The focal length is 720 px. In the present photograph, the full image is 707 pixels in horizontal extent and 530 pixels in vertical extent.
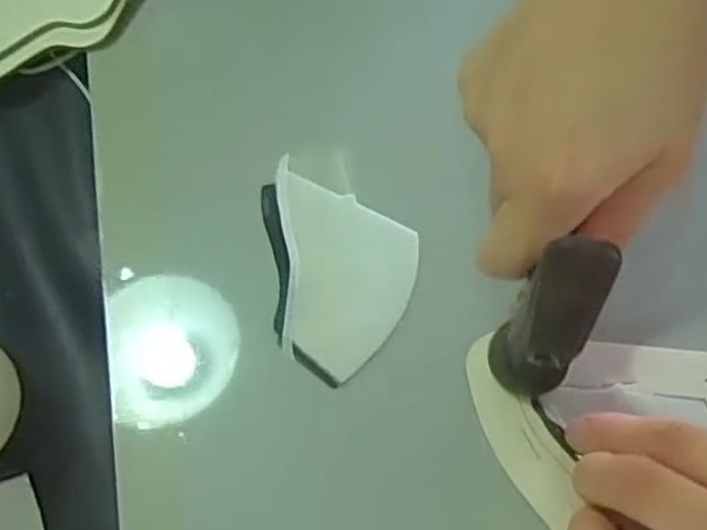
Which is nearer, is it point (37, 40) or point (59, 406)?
point (59, 406)

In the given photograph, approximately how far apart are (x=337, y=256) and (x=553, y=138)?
0.354 feet

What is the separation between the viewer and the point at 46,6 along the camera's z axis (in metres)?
0.361

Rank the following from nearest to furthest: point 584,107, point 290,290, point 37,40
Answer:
point 584,107, point 290,290, point 37,40

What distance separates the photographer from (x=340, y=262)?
0.297 meters

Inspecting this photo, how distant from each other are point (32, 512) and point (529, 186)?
0.224 m

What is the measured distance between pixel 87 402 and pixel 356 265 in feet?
0.417

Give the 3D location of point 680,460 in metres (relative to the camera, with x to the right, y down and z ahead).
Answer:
(0.103, 0.061, 0.212)

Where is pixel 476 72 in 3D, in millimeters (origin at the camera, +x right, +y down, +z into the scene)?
(42, -63, 247)

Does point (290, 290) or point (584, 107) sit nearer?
point (584, 107)

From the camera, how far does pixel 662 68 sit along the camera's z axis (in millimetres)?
220

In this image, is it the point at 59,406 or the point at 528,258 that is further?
the point at 59,406

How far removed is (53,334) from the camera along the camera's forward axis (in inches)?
12.61

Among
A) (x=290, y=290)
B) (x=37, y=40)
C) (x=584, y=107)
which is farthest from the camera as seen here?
(x=37, y=40)

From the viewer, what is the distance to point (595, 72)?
0.220 m

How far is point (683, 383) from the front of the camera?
26.4cm

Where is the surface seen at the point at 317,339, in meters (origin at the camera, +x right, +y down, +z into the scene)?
(-0.013, 0.030, 0.284)

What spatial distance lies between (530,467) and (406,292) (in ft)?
0.281

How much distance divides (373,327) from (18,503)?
15.4 centimetres

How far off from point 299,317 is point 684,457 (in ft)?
0.495

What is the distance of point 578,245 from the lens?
19.3cm

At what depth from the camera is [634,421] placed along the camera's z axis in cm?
23.4

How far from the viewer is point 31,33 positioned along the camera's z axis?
1.172ft
